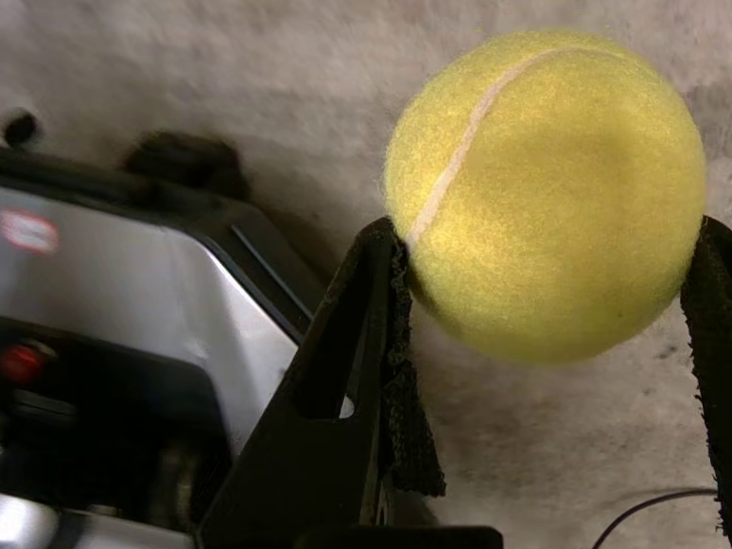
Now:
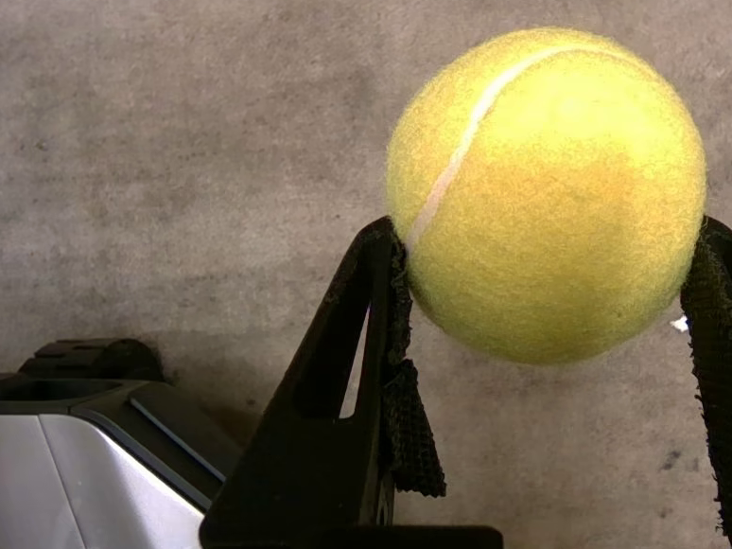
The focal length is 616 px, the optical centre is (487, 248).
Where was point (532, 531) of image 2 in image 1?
[532, 377]
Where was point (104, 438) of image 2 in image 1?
[211, 258]
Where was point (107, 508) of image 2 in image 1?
[210, 312]
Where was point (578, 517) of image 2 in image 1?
[573, 376]
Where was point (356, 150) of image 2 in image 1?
[453, 1]
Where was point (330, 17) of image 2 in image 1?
out of view
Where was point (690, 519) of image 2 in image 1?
[667, 401]
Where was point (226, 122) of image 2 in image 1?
out of view
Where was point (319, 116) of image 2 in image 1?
out of view
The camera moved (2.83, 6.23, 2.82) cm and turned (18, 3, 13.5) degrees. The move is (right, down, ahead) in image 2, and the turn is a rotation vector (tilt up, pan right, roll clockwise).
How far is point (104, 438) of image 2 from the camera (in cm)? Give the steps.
In image 1: (211, 258)
Lens distortion: small
Corrected for the turn = (211, 258) rotated by (-18, -3, -13.5) degrees = (184, 538)
Disparity in y = 538 - 438 = 100 px
Pixels from centre = 538 - 248 = 290 px
Depth = (focal length * move down - pixels from centre * move ahead) / disparity = (616 * 6.23 - 290 * 2.82) / 100 = (3837.68 - 817.8) / 100 = 3019.88 / 100 = 30.2 cm
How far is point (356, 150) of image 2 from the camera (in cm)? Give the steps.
In image 1: (453, 1)
Lens distortion: small
Corrected for the turn = (453, 1) rotated by (-18, -3, -13.5) degrees = (393, 221)
Disparity in y = 221 - 150 = 71 px
Pixels from centre = 221 - 248 = -27 px
Depth = (focal length * move down - pixels from centre * move ahead) / disparity = (616 * 6.23 - (-27) * 2.82) / 71 = (3837.68 - (-76.14)) / 71 = 3913.82 / 71 = 55.1 cm
